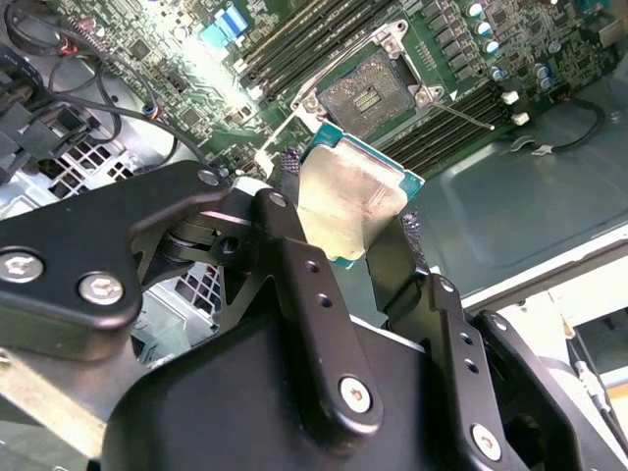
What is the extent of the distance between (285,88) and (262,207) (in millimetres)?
210

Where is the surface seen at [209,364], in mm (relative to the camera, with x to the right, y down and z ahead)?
(-16, 21, 62)

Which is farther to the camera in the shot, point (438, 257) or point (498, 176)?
point (498, 176)

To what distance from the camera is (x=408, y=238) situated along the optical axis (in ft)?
0.461

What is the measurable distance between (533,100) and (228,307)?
301mm

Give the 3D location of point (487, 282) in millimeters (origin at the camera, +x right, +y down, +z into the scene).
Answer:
(101, 28, 225)

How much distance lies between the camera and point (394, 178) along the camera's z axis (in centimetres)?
14.3

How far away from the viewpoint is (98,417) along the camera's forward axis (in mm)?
56

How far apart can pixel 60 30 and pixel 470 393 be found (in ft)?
1.103

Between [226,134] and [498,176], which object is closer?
[498,176]

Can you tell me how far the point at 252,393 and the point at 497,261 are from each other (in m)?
0.211

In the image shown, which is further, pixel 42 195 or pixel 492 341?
pixel 42 195

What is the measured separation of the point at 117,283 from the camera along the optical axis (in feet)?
0.212

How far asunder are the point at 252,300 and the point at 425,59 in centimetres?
25.8

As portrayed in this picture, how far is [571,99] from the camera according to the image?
0.931 ft

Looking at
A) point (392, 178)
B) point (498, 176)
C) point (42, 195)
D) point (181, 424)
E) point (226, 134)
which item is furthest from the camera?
point (226, 134)

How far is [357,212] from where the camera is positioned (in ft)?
0.491

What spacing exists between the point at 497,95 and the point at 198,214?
0.890ft

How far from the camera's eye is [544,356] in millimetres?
361

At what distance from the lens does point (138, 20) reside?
0.899 ft

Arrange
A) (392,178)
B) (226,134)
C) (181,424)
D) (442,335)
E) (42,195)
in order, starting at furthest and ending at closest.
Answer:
(226,134) → (42,195) → (392,178) → (442,335) → (181,424)

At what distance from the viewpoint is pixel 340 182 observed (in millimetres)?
142

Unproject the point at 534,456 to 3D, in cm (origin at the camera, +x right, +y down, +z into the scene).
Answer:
(4.9, 4.9, 8.4)
